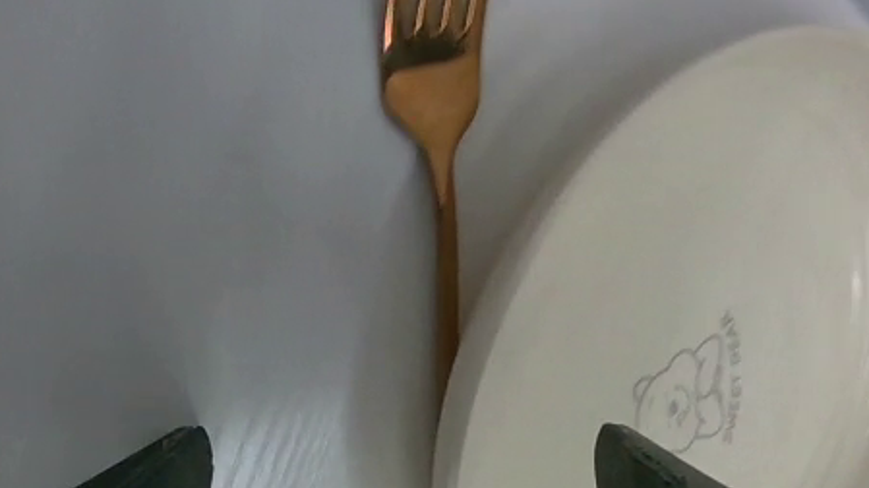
**Question:** If the robot's other arm moved the plate at <734, 330> into line with this gripper, toward which side of the image would it move it?
**Answer:** Left

**Question:** Using the copper fork at <442, 175> as the anchor, say whether the plate at <734, 330> is right or left of it in the image.
**Answer:** Right

**Question:** Compared to the copper fork at <442, 175>, which way vertically is the plate at <734, 330> in the image, down or up?
**Answer:** Down

**Question:** Would 1 inch of travel straight ahead put the fingertips further forward than the copper fork at <442, 175>?
**Answer:** No

